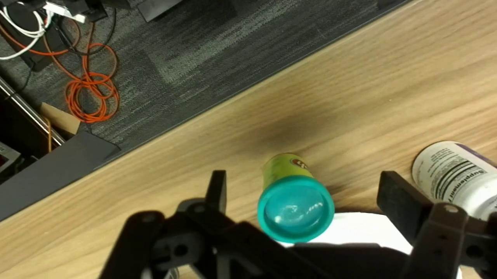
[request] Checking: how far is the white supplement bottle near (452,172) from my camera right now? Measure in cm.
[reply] 19.4 cm
